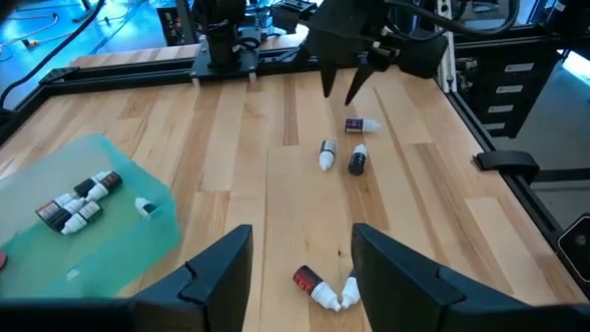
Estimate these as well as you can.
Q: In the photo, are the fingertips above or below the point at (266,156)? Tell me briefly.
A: The fingertips appear below the point at (266,156) in the photo.
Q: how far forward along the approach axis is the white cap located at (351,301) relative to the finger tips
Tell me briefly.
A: Looks like 128 millimetres.
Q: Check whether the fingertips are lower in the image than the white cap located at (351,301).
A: No.
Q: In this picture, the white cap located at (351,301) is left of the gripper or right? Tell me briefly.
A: Right, as far as I can tell.
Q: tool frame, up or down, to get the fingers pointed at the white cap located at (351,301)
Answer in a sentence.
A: Go down.
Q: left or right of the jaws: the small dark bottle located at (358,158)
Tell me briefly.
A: My answer: right.
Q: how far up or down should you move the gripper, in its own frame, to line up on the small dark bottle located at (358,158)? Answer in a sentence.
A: It's 52 millimetres down.
